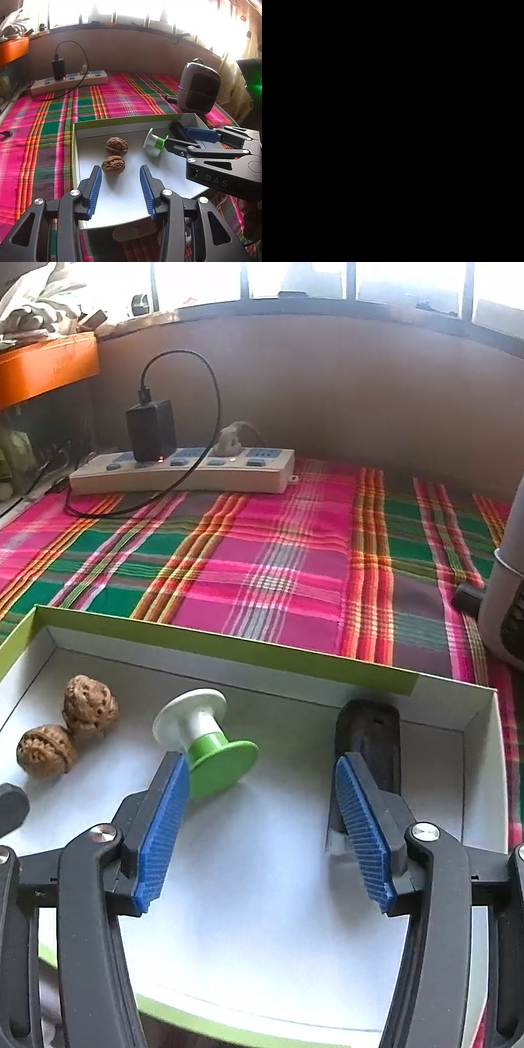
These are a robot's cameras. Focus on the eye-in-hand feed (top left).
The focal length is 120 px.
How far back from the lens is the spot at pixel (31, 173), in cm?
13 centimetres
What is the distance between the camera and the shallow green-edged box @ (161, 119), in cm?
22 centimetres
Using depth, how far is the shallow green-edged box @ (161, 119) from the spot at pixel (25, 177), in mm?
248 millimetres
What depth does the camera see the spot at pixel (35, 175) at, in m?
0.13 metres
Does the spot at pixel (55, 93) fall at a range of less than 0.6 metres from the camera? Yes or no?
yes
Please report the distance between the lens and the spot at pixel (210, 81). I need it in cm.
24 centimetres
